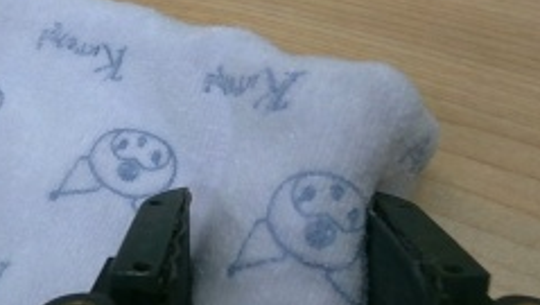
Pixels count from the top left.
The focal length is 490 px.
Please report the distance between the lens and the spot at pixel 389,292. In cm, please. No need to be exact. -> 8 centimeters
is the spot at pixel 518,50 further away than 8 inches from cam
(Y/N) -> N
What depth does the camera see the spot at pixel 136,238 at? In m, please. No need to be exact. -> 0.07 meters
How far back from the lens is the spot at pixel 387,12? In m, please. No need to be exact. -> 0.15 meters
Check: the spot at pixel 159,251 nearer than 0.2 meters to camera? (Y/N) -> Y
